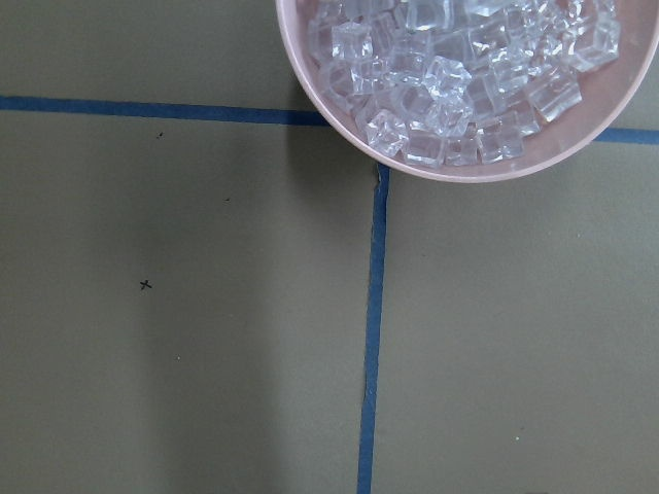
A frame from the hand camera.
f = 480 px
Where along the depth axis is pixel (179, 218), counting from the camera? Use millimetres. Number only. 342
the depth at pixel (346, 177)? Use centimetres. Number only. 34.1
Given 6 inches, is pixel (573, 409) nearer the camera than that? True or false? False
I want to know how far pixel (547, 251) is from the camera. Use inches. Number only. 13.6
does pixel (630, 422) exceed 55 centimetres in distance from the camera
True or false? False
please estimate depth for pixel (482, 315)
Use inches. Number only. 13.7
